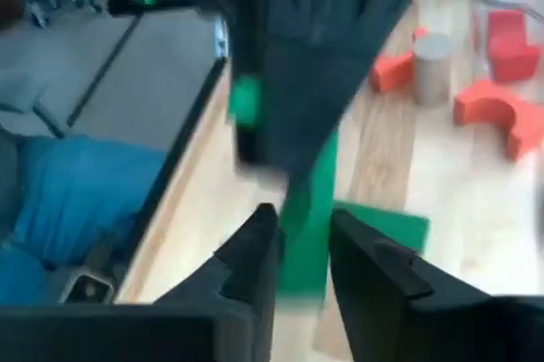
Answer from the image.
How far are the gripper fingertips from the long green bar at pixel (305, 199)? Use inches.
0.5 inches
